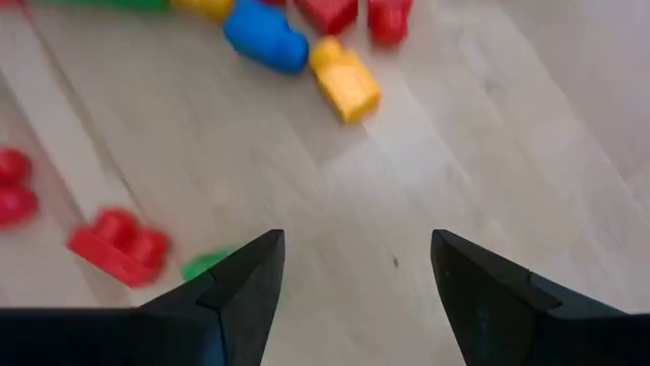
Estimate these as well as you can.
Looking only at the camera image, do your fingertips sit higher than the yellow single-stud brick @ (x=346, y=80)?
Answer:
no
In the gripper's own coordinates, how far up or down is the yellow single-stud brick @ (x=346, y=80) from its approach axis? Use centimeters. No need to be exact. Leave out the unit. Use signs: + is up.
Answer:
4
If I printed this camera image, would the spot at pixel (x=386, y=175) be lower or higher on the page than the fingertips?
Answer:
higher
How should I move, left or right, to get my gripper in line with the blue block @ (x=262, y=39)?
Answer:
left
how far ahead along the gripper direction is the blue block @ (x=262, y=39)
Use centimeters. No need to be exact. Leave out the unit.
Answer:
16
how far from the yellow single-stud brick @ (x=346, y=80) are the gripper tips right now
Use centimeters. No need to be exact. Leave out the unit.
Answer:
15
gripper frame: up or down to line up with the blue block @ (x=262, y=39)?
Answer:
up
